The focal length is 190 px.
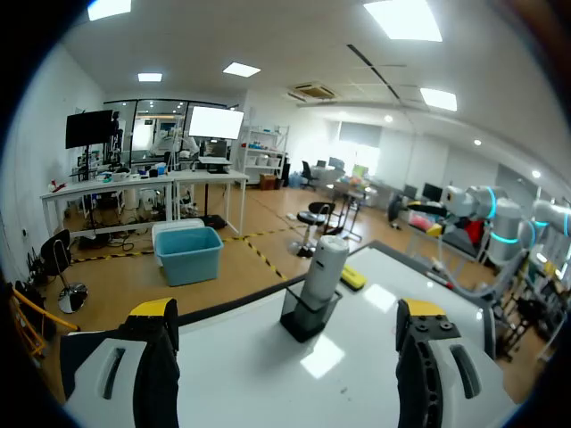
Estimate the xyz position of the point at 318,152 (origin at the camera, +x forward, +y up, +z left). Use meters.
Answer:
(5.661, 2.173, -0.919)

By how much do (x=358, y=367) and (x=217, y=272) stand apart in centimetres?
141.1

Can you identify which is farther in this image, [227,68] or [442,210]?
[227,68]

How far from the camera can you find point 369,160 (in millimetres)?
4647

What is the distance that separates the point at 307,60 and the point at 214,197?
301.6cm

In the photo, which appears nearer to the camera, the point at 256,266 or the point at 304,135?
the point at 256,266

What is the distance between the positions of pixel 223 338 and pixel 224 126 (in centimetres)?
216.8

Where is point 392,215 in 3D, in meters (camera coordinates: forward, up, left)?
(3.923, 0.124, -2.361)

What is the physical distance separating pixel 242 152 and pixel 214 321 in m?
4.620

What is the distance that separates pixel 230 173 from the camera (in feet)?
6.581

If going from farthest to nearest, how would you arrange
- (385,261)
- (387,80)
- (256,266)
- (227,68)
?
1. (227,68)
2. (387,80)
3. (256,266)
4. (385,261)

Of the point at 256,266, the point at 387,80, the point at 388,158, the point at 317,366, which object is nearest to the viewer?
the point at 317,366

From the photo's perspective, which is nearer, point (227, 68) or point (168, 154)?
point (168, 154)

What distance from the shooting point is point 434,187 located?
3439 millimetres

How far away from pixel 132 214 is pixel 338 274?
3.058 m

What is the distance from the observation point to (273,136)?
15.680 feet

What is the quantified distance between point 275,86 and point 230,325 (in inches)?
180.71

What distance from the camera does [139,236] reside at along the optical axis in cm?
168.1

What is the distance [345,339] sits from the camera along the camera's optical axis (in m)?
0.313

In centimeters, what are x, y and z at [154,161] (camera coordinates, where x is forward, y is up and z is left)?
(279.7, 112.1, 256.8)

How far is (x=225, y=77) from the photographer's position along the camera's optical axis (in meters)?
3.031

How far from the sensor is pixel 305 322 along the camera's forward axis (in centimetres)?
28.2

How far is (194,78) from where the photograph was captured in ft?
9.624
